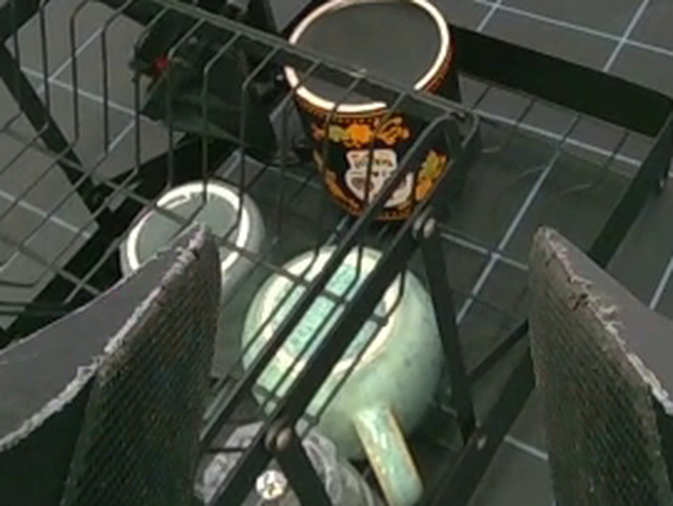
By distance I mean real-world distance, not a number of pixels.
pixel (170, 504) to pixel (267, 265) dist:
384 mm
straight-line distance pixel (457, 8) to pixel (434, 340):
359 mm
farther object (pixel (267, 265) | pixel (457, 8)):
pixel (457, 8)
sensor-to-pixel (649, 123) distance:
627 mm
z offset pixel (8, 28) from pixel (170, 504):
387 mm
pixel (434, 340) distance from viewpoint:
521 mm
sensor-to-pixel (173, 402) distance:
114 mm
